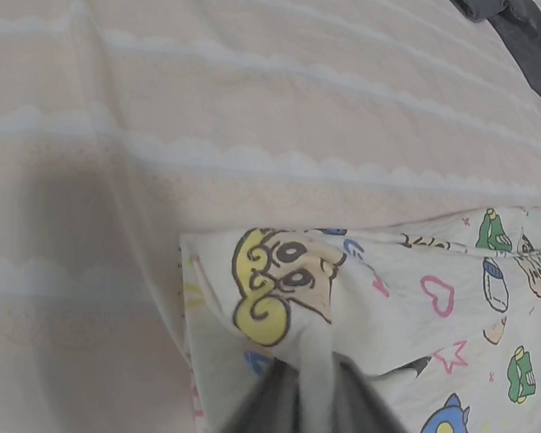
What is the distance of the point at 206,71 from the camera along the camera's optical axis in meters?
0.16

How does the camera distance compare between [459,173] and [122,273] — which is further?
[459,173]

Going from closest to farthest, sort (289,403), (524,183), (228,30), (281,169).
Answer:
(289,403)
(281,169)
(228,30)
(524,183)

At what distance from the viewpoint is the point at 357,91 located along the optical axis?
0.624 feet

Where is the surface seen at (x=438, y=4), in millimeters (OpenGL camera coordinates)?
(253, 334, -334)

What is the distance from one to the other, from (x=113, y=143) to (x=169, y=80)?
5.0cm

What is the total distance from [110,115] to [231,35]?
3.82 inches

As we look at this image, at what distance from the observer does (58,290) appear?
0.359 feet

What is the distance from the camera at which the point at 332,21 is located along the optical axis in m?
0.22

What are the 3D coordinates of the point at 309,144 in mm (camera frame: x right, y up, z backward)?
(23, 43, -166)

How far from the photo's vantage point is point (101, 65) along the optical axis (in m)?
0.14

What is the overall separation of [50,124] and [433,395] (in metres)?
0.23

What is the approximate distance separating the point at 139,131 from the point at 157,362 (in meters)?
0.11

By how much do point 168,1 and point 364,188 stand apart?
0.19m

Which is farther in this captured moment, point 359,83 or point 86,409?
point 359,83

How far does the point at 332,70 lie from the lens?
0.19 meters

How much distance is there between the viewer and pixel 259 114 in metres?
0.16

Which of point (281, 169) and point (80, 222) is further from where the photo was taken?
point (281, 169)

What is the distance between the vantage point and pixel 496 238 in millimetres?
182

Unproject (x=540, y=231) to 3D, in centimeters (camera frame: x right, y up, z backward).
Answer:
(26.7, -1.8, -21.2)

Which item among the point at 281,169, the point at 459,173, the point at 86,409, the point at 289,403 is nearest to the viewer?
the point at 289,403

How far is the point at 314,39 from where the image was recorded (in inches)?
7.83

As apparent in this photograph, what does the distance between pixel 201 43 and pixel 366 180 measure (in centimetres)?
13.8
